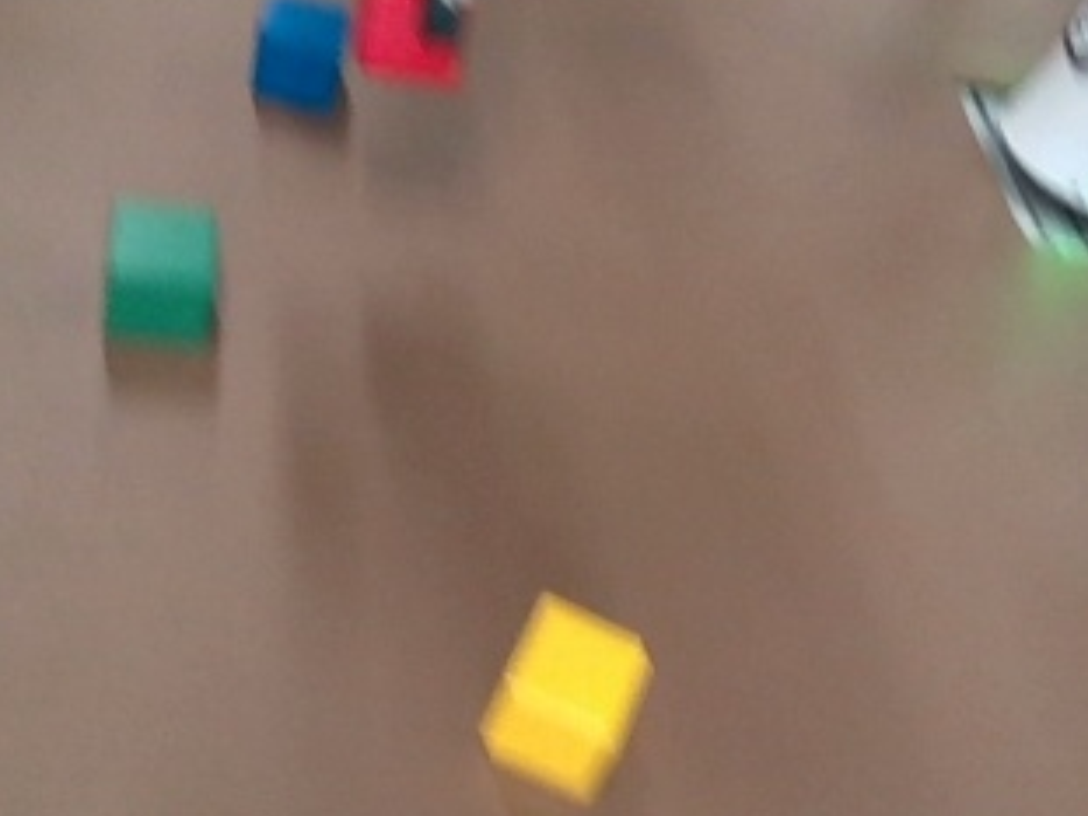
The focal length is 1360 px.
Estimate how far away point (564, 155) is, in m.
0.918
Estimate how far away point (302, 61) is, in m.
0.826
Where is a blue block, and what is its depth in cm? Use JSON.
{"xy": [306, 26], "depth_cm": 82.1}
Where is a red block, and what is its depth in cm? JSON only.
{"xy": [400, 50], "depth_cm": 68.8}
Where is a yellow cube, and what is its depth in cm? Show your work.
Position in the image: (564, 709)
Edges: (533, 777), (604, 621)
Size in the image = √((604 - 533)² + (777 - 621)²) = 171 px
Real size ≈ 7.3 cm
Depth = focal length × real size / size in the image = 1360 × 7.3 / 171 = 58.1 cm
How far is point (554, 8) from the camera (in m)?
1.052
